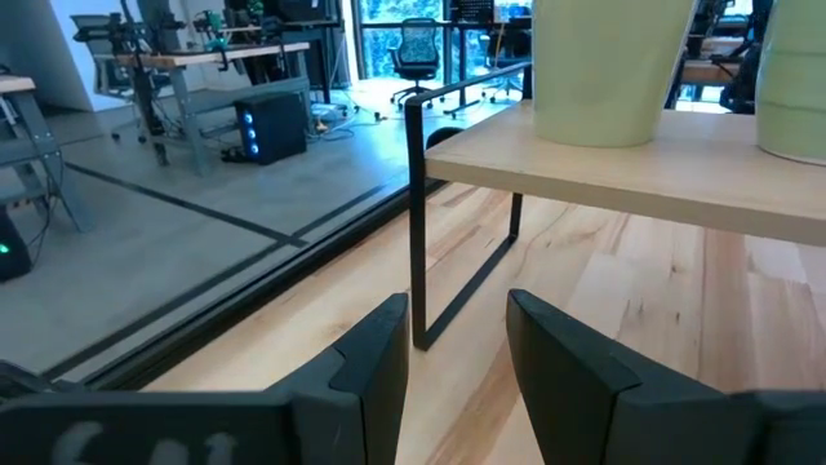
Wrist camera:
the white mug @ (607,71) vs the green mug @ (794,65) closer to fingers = white mug
